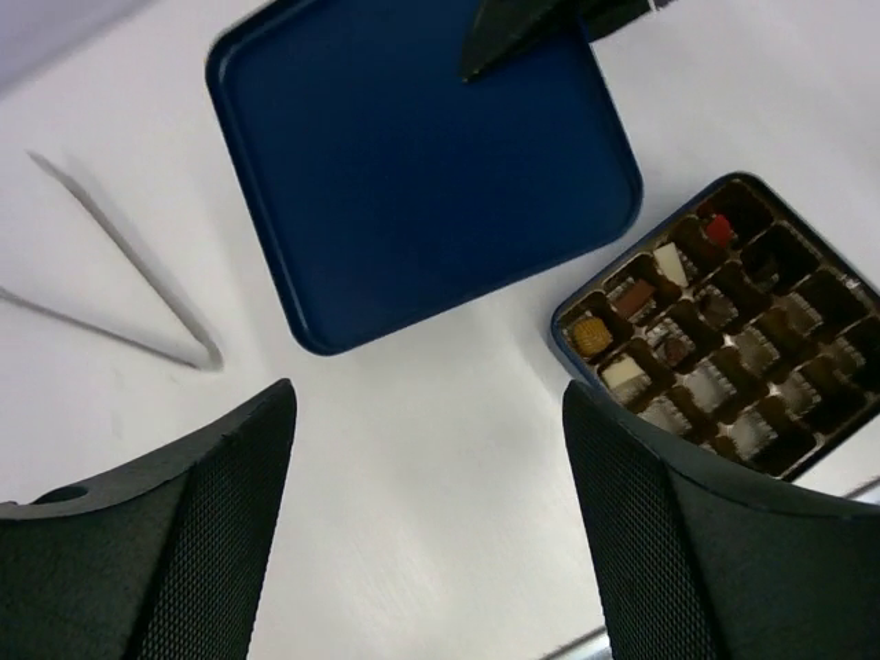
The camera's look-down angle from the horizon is 77 deg.
